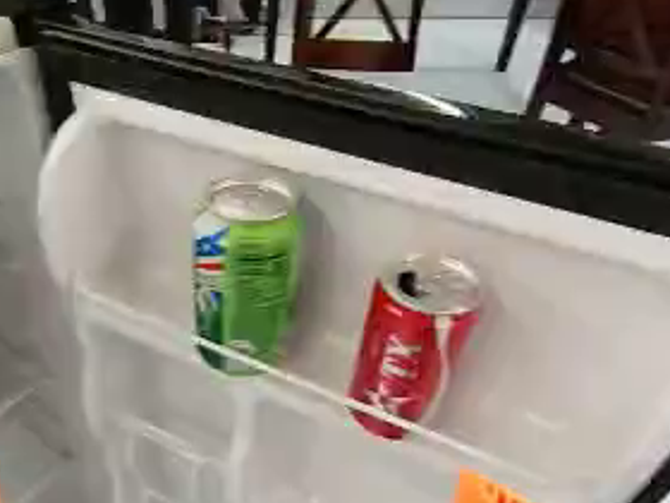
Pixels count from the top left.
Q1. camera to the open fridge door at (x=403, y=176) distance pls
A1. roughly 0.303 meters

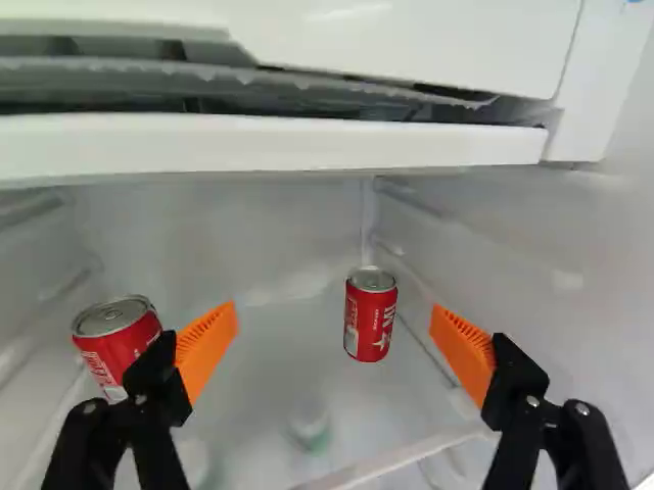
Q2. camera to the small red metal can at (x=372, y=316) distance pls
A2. roughly 0.257 meters

